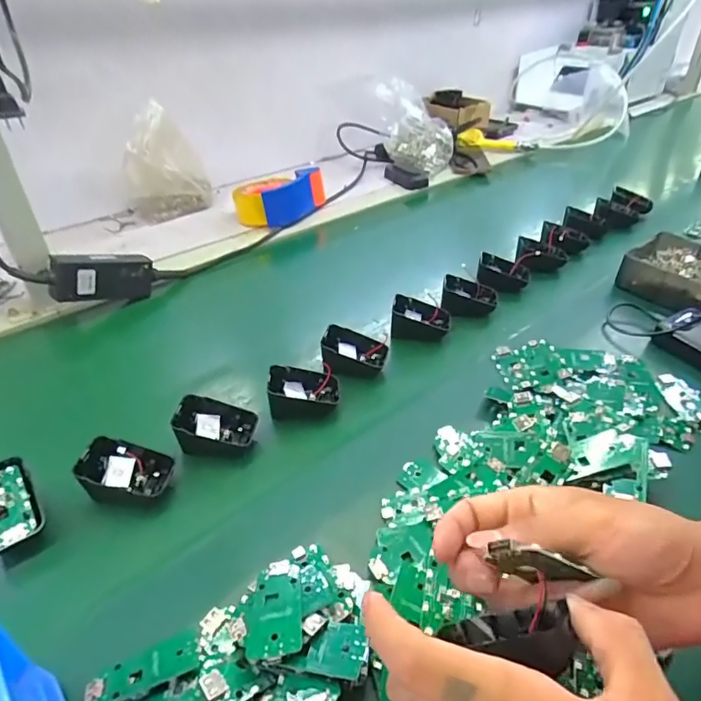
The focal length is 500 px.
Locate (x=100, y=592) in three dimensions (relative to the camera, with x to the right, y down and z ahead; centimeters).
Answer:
(-17.7, 17.2, 35.8)

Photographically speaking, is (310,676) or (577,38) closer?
(310,676)

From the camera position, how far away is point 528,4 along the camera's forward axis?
4.427 ft

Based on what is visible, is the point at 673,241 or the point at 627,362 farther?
the point at 673,241

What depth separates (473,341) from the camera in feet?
1.907

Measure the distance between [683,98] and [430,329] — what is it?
1.601 metres

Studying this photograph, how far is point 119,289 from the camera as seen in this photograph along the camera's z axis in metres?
0.629

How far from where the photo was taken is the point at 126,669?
299 mm

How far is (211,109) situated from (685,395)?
1.127m

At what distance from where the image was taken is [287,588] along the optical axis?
1.056ft

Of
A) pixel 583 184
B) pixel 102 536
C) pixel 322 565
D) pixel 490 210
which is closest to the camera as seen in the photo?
pixel 322 565

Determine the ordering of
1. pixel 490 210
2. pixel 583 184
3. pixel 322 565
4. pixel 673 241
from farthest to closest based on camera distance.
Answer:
pixel 583 184
pixel 490 210
pixel 673 241
pixel 322 565

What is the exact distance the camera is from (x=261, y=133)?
1.233 metres

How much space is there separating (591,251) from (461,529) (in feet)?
2.091

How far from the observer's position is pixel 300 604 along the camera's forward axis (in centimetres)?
31.1

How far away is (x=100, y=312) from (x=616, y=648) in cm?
63.1

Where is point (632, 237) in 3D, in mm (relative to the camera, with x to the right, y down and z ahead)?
(453, -182, 808)

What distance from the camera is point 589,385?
1.583 feet

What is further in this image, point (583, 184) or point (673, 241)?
point (583, 184)

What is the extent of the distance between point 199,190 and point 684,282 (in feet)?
2.464

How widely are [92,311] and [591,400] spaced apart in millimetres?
583

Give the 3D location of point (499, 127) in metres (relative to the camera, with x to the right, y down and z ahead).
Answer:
(0.359, -0.539, 1.218)

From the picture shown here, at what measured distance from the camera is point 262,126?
1.223 meters
